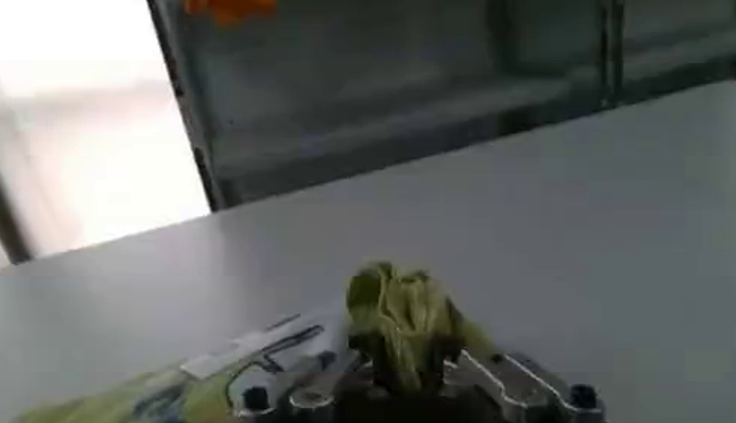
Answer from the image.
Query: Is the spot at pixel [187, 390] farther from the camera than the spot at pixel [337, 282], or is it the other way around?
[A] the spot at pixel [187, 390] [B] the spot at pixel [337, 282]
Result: [B] the spot at pixel [337, 282]
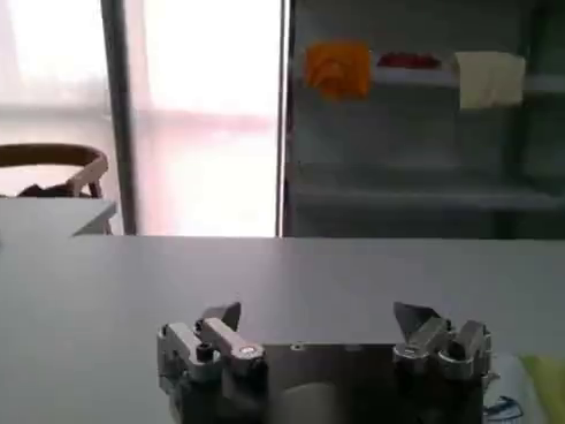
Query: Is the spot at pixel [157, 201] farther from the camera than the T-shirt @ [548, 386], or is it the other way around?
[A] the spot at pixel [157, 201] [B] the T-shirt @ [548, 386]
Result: [A] the spot at pixel [157, 201]
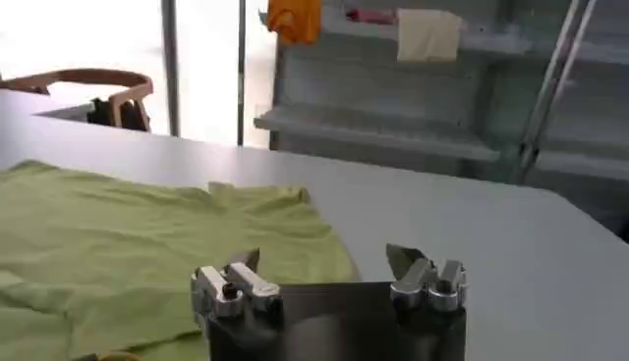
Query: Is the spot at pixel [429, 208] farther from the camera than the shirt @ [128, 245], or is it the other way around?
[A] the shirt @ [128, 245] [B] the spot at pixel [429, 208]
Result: [B] the spot at pixel [429, 208]
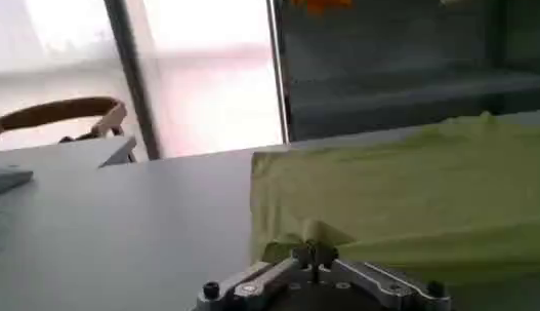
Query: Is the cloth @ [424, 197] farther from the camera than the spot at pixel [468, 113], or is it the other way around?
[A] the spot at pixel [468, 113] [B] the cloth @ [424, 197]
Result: [A] the spot at pixel [468, 113]
